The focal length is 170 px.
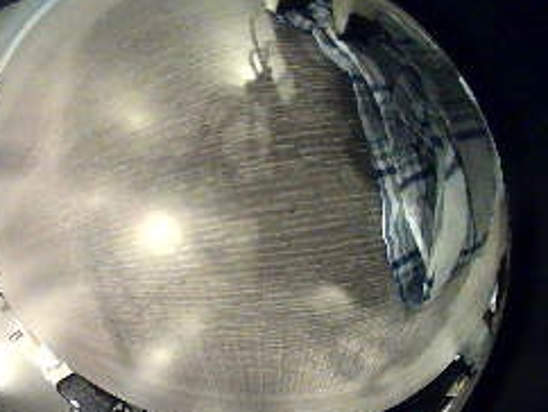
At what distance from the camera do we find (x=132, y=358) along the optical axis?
0.174ft

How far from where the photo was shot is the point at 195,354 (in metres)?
0.055

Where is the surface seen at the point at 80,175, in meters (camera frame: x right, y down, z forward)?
(-0.082, -0.020, 0.043)

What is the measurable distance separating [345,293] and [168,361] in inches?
3.77

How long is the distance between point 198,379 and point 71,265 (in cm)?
10.4

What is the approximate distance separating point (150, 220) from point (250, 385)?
0.100m

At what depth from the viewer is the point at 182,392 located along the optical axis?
0.058 meters

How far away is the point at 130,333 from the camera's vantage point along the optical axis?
2.03 inches

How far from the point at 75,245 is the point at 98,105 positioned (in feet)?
0.240

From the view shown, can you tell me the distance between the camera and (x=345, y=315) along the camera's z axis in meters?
0.059

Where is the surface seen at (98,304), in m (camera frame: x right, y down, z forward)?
(-0.094, 0.053, 0.048)

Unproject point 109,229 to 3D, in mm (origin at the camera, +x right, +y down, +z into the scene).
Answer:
(-66, 7, 47)

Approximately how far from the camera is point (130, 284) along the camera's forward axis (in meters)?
0.050

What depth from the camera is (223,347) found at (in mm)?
56

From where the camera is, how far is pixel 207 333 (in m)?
0.055

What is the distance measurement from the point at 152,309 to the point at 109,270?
0.029 metres

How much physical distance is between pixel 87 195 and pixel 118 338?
0.090 meters

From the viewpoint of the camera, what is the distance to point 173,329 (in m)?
0.053
